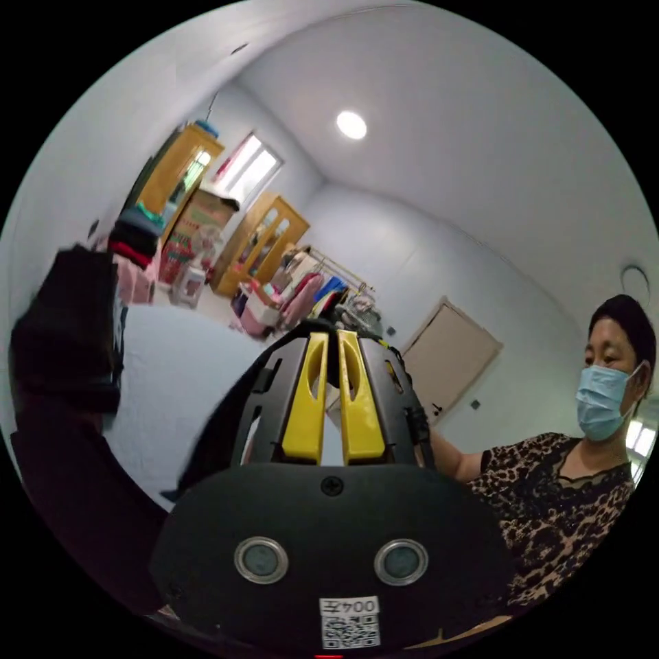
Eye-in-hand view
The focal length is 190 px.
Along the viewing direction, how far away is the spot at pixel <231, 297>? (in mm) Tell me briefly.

The depth of the spot at pixel <231, 297> is 3684 millimetres.

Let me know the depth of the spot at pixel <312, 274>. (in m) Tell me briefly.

In camera coordinates, the spot at pixel <312, 274> has a depth of 3.032 metres.

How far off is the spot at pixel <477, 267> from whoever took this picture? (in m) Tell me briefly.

Looking through the camera, the spot at pixel <477, 267> is about 2.457 metres away.

